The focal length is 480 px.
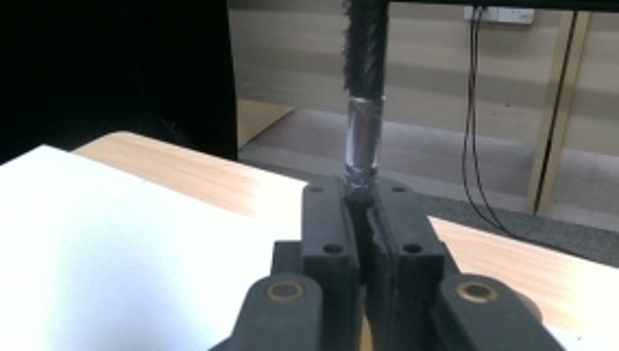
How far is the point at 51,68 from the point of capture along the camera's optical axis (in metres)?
1.372

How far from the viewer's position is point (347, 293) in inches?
3.11

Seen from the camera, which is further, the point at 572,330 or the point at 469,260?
the point at 469,260

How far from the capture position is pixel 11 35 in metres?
1.262

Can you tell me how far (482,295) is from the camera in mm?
71

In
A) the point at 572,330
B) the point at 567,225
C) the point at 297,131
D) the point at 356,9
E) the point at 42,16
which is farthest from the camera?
the point at 297,131

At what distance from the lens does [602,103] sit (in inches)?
48.04

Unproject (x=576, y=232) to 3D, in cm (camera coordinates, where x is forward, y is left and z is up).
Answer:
(140.1, -79.9, -17.0)

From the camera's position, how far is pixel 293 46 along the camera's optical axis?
5.350 feet

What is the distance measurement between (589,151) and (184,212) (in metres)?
1.235

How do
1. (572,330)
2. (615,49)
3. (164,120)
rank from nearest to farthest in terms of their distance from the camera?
(572,330)
(615,49)
(164,120)

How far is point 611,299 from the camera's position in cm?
32.8

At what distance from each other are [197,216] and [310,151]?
1523mm

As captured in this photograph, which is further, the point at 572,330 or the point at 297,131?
the point at 297,131

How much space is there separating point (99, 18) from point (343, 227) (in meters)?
1.615

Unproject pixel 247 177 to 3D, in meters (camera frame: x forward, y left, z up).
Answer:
(0.520, 0.068, -0.003)

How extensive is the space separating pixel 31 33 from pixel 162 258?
1217 mm

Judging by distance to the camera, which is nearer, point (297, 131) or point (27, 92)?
point (27, 92)

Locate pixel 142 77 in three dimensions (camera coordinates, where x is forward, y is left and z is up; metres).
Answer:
(1.529, 0.534, 0.314)

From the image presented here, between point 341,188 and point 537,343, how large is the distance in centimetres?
5.8

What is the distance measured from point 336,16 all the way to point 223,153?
56.0cm

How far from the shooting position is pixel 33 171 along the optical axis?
1.740 feet

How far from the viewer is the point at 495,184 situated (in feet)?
4.877
